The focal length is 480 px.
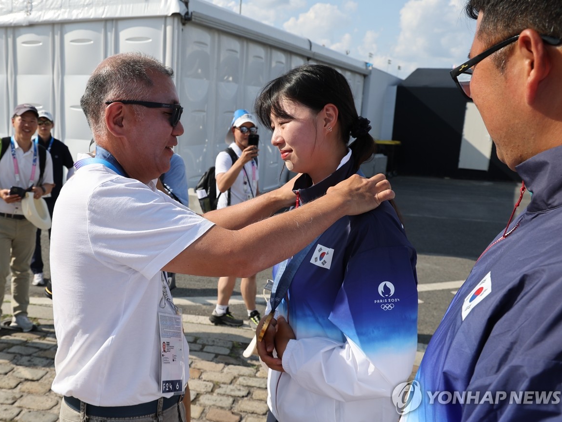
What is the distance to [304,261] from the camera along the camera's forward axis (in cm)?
181

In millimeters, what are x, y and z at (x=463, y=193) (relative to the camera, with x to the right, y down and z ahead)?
(6232, -612, 16283)

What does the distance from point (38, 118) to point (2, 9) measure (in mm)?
3564

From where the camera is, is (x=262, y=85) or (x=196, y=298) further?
(x=262, y=85)

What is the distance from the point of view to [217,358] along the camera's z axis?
413 centimetres

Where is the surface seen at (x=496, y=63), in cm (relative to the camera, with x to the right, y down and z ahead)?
(44, -30, 98)

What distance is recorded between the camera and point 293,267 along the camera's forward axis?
1.83 metres

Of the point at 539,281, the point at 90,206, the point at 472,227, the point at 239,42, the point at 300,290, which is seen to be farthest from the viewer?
the point at 472,227

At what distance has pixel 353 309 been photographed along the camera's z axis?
1.61 m

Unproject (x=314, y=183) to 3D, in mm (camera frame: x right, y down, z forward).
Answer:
(153, -126, 2177)

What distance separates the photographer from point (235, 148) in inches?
216

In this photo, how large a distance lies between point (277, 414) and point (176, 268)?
802 millimetres

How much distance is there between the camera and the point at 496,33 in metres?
0.97

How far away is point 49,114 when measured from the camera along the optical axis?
6.21 meters

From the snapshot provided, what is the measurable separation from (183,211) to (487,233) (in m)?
9.61

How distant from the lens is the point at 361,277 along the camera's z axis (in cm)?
162

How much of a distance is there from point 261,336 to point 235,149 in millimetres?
3878

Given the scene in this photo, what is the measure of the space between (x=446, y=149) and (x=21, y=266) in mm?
18464

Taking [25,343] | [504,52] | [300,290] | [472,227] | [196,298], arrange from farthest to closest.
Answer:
[472,227] → [196,298] → [25,343] → [300,290] → [504,52]

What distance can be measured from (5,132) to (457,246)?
8.55 metres

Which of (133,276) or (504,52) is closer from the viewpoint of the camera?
(504,52)

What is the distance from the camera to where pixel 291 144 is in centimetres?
202

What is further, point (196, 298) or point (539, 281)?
point (196, 298)
